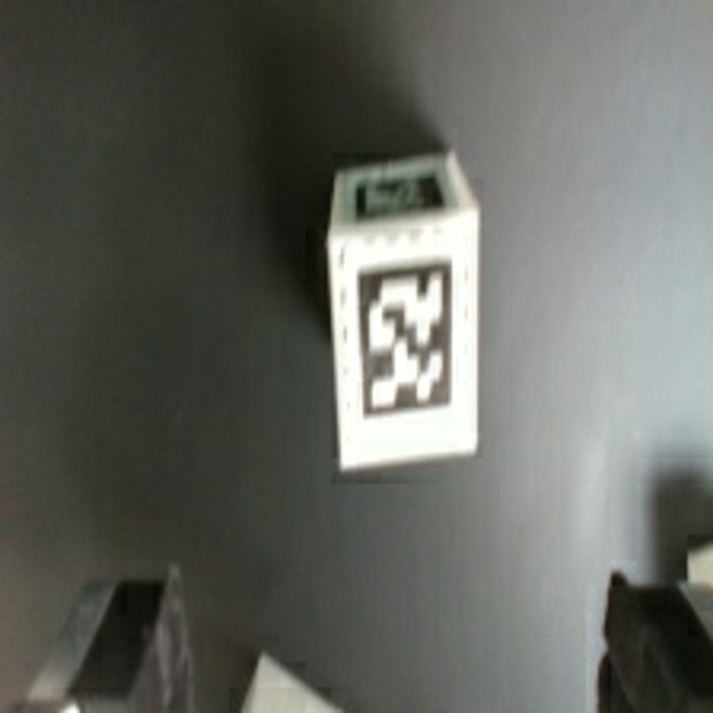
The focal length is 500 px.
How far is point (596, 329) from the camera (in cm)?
13.7
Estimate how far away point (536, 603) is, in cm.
15.8
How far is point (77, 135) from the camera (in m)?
0.125
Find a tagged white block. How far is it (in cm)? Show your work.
Pixel: (405, 237)
Edge pixels: (332, 310), (475, 310)
Apparent span = 475 - 332 = 143 px
True span ≈ 3.0 cm
Depth = focal length × true span / apparent span = 500 × 3.0 / 143 = 10.5 cm
